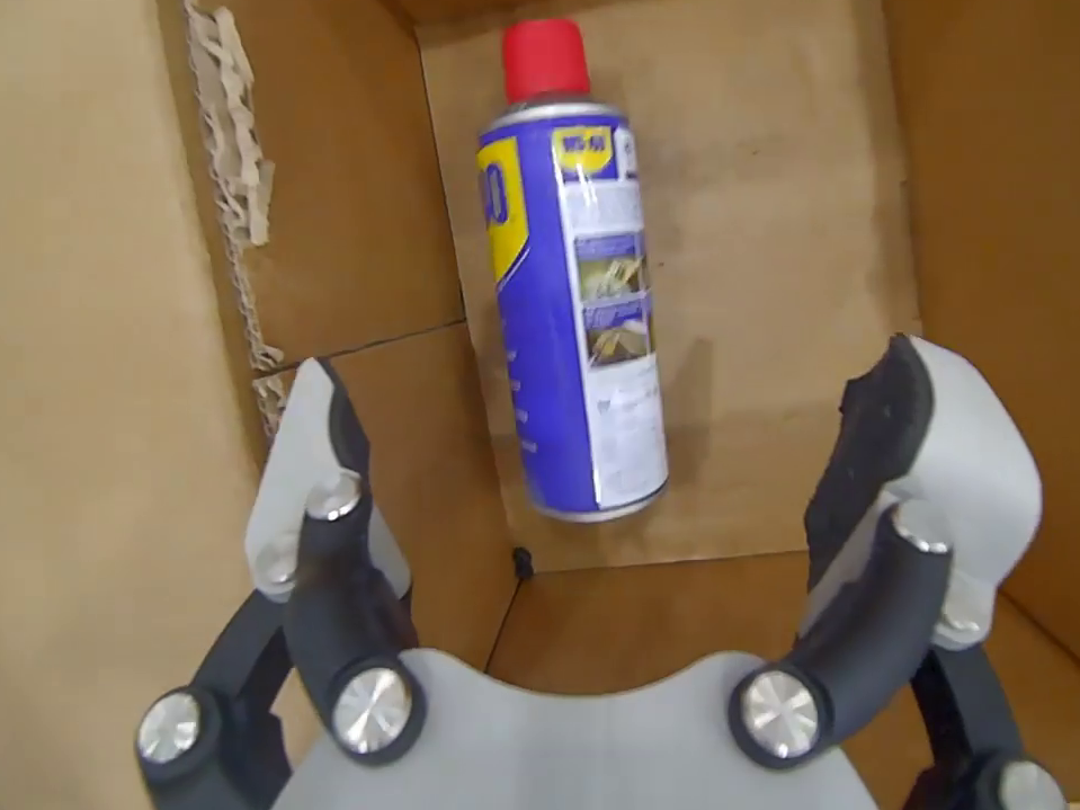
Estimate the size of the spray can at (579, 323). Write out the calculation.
Real size ≈ 19.2 cm
Opposite edges: (536, 21), (607, 519)
Size in pixels = sqrt((607 - 536)^2 + (519 - 21)^2) = 503 px
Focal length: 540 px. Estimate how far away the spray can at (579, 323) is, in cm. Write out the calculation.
Distance = focal length * real size / size in pixels = 540 * 19.2 / 503 = 20.6 cm
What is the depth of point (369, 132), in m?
0.196
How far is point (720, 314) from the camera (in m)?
0.261
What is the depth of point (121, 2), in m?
0.112
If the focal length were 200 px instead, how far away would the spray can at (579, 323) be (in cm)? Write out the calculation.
Distance = focal length * real size / size in pixels = 200 * 19.2 / 503 = 7.6 cm
